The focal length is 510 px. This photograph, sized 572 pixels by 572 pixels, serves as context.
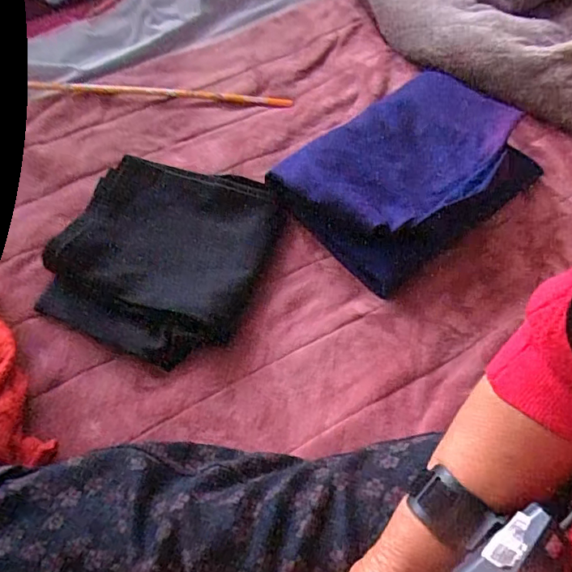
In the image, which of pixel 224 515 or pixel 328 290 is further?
pixel 328 290

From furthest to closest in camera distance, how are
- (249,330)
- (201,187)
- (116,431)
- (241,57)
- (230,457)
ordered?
1. (241,57)
2. (201,187)
3. (249,330)
4. (116,431)
5. (230,457)

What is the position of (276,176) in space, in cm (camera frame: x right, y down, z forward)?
(-1.2, -14.6, 67.2)

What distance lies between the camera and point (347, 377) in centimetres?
57.5

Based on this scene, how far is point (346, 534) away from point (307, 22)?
0.861m

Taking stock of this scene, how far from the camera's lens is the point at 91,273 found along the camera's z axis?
0.613 m

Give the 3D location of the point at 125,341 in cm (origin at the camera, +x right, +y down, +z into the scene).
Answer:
(-18.4, 6.4, 58.4)

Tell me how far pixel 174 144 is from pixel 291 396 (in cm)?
44.6

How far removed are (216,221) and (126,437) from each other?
11.16 inches

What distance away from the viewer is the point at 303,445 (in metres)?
0.525

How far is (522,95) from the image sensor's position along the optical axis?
73.6 cm

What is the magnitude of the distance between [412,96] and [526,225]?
24.7 cm

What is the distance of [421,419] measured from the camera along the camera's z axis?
543 millimetres

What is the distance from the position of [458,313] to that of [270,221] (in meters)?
0.262

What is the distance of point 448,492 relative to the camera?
325 mm

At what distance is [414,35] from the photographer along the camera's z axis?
0.829m

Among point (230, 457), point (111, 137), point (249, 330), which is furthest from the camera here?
point (111, 137)

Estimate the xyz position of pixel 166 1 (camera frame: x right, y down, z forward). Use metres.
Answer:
(-0.217, -0.518, 0.921)

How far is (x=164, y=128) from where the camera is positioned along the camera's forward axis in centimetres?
80.4

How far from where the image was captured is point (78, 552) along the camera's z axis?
1.306ft

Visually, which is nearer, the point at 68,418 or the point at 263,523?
the point at 263,523

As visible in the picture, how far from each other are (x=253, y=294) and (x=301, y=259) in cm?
8.5
